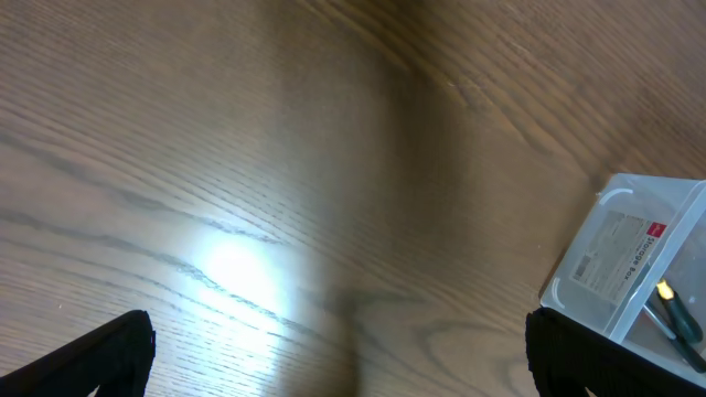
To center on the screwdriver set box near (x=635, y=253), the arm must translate right.
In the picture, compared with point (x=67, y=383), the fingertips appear higher.
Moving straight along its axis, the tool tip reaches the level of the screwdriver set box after 18 centimetres.
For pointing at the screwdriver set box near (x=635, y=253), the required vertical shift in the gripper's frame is down.
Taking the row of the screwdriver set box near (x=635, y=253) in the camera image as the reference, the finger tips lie below it.
